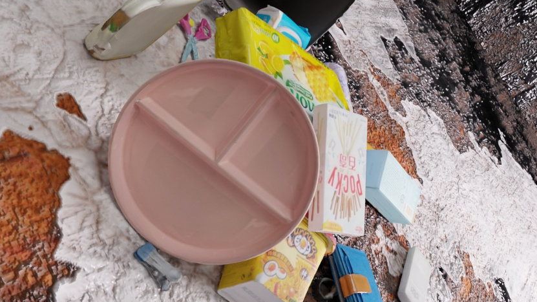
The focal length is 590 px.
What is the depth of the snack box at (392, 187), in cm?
107.9
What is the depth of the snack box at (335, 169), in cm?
74.4
